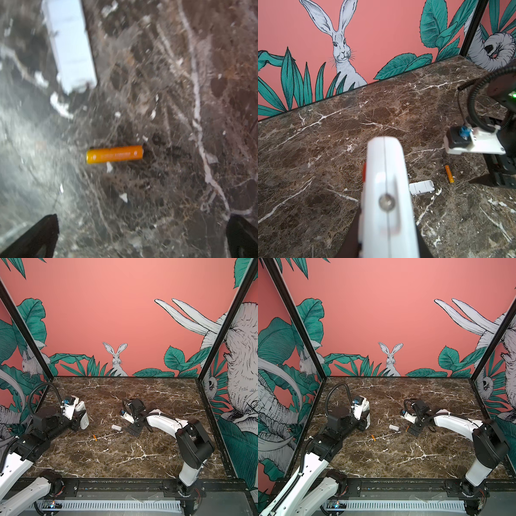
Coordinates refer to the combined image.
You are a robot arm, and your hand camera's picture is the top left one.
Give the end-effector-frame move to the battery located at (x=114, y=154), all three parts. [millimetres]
19 mm to the left; 11 mm up; 48 mm forward
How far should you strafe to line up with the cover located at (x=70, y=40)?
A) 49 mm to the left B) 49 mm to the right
A
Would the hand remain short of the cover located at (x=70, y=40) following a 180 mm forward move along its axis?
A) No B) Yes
A
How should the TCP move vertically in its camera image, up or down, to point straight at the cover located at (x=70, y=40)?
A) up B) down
A
